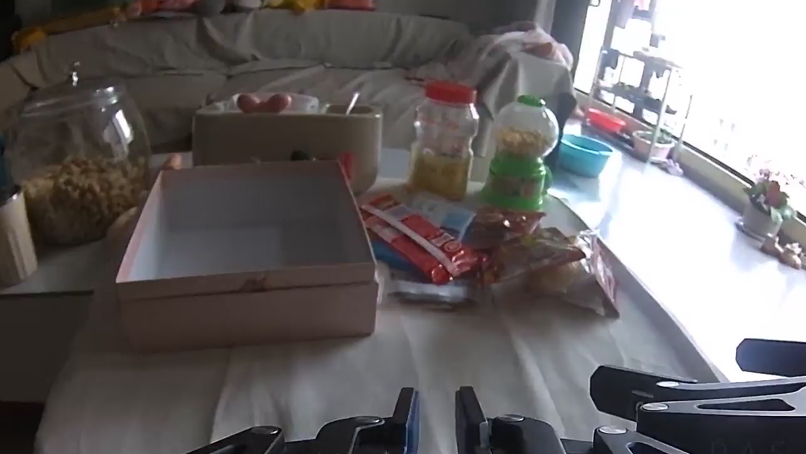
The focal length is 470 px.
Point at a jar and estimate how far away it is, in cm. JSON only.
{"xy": [446, 124], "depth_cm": 56.4}
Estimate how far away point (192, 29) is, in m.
1.684
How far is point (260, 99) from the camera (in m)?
0.505
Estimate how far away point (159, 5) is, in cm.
161.6
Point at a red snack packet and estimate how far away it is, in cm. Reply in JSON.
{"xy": [418, 240], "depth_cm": 47.7}
